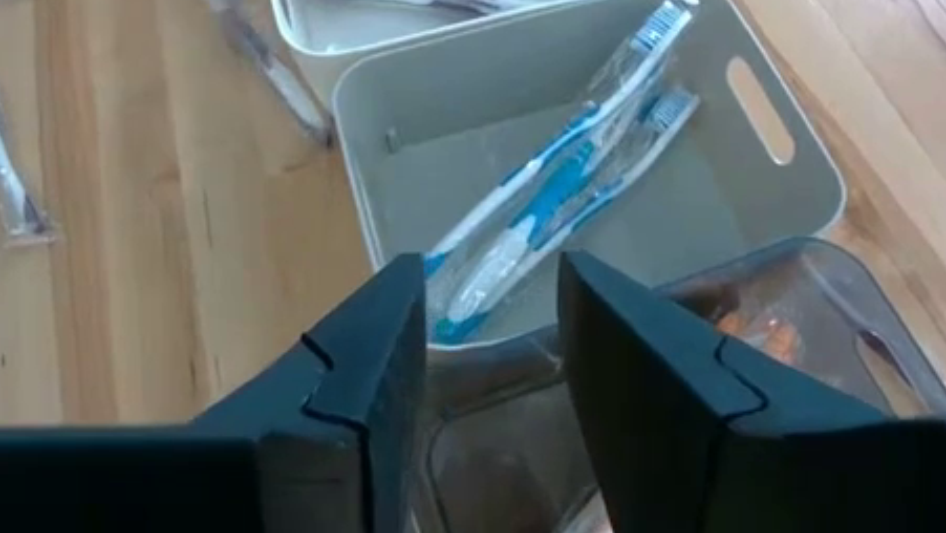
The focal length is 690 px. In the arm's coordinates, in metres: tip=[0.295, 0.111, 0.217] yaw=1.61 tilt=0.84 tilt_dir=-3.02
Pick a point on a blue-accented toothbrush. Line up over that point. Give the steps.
Blue-accented toothbrush: pixel (638, 61)
Going straight down, the gripper lands at: (514, 441)
Gap right in the image ≈ 0.065 m
Gap up in the image ≈ 0.158 m
Image right, in the arm's axes = (cos(yaw), sin(yaw)) = (cos(1.61), sin(1.61)) = (-0.039, 0.999)
Image up, in the arm's axes = (-sin(yaw), cos(yaw)) = (-0.999, -0.039)
Move = gap right * image right + gap up * image up = 0.065 * (-0.039, 0.999) + 0.158 * (-0.999, -0.039) = (-0.160, 0.059) m
New position = tip + move = (0.295, 0.111) + (-0.160, 0.059) = (0.135, 0.170) m
Distance to move = sqrt((-0.160)^2 + 0.059^2) = 0.171 m
Lined up to begin with (within 0.02 m)? 0.171 >= 0.02, so no
